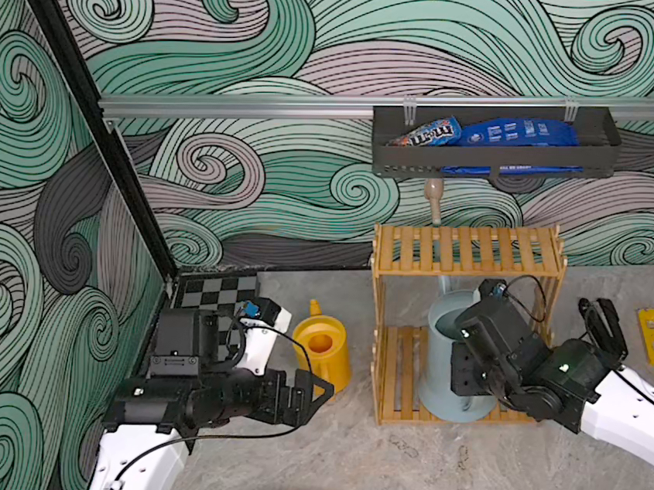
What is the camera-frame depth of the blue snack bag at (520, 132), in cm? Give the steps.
Opposite edges: (462, 132), (579, 132)
True size ≈ 19.9 cm
Size in pixels = 579 − 462 = 117 px
Focal length ≈ 560 px
Distance = focal length × true size ÷ size in pixels = 560 × 19.9 ÷ 117 = 95.2 cm
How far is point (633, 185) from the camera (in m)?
1.109
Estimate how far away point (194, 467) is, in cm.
93.7
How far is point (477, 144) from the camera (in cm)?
93.9
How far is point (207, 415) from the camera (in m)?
0.567
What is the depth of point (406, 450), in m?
0.960
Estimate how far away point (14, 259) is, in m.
0.801
